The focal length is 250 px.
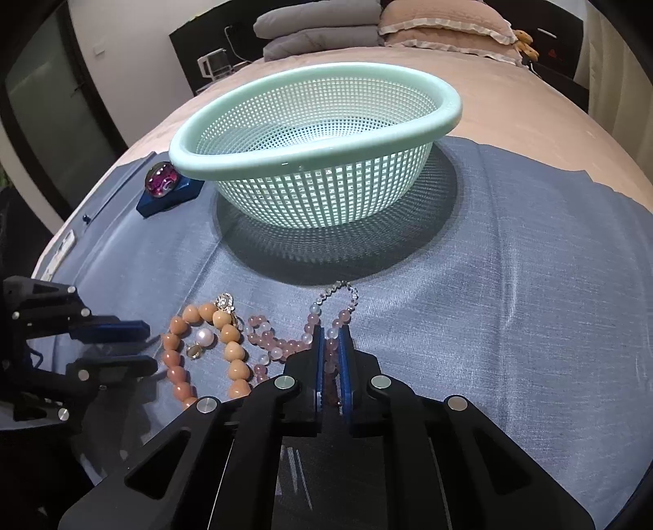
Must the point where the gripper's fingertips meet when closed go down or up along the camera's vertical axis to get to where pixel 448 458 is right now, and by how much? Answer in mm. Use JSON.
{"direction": "down", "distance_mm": 18}

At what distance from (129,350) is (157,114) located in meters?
2.077

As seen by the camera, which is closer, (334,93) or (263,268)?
(263,268)

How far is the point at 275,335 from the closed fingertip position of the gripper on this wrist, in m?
0.029

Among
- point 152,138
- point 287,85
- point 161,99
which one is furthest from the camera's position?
point 161,99

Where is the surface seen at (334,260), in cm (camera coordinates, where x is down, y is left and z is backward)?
(-0.7, -0.5, -15.1)

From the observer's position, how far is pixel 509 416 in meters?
0.082

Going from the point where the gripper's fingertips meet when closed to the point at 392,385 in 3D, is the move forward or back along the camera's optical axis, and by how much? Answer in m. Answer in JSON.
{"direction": "back", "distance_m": 0.054}

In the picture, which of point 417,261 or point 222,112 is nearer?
point 417,261

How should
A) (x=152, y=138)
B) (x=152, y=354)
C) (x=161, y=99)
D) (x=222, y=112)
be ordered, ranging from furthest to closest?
(x=161, y=99), (x=152, y=138), (x=222, y=112), (x=152, y=354)

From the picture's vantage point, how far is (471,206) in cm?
15.2

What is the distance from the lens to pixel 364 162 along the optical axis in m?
0.091

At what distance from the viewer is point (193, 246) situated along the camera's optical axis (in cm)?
18.2

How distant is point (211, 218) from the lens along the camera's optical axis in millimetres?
196

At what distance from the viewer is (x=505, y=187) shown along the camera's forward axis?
0.509 feet

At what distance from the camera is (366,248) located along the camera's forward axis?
151mm

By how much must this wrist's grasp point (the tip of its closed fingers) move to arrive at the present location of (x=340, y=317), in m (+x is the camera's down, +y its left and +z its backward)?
(-0.012, -0.007, -0.003)

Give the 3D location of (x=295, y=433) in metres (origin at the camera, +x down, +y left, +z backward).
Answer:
(0.049, 0.009, -0.065)

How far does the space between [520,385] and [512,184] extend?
155 mm

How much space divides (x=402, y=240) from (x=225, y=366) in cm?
12.7

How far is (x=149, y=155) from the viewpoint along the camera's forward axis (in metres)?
0.357

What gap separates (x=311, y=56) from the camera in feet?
2.391

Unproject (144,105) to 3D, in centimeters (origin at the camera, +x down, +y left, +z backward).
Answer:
(-122.8, 133.8, -117.9)

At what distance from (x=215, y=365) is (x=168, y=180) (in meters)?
0.191

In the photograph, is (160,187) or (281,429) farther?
(160,187)

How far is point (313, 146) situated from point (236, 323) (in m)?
0.105
